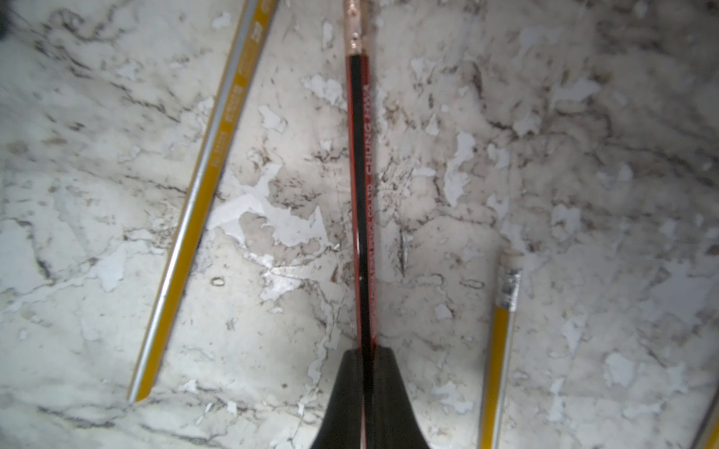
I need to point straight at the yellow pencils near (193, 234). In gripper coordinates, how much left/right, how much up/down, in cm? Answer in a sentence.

The in-plane displacement from the gripper axis to the yellow pencils near (193, 234) amounts to 6.0 centimeters left and 4.5 centimeters up.

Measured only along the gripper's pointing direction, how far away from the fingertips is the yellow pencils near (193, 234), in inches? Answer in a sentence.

The forward offset of the yellow pencils near (193, 234) from the gripper's fingertips along the tool axis is 0.6 inches.

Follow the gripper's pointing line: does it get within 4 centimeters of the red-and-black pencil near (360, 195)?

No

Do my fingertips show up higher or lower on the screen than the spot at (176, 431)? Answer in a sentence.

In the picture, the fingertips appear higher than the spot at (176, 431).

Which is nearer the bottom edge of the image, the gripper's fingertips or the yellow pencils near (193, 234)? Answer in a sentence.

The gripper's fingertips are nearer the bottom of the image than the yellow pencils near (193, 234).

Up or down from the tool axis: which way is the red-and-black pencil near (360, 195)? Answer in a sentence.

To aim directly at the red-and-black pencil near (360, 195), the end effector must shift, in its own frame, up.

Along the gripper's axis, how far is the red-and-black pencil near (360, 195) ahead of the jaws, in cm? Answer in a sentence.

The gripper's remaining advance to be level with the red-and-black pencil near (360, 195) is 1.6 centimeters.

